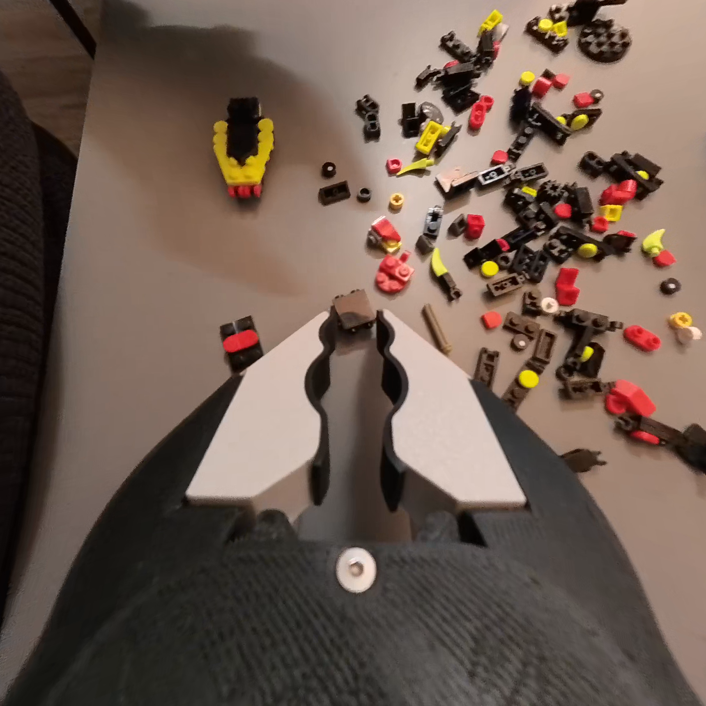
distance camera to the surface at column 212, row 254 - 17.4 cm
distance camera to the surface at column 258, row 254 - 17.3 cm
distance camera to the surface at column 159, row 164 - 18.6 cm
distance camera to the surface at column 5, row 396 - 13.4 cm
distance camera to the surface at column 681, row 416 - 15.2 cm
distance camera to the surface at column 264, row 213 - 17.9 cm
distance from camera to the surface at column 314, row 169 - 18.5 cm
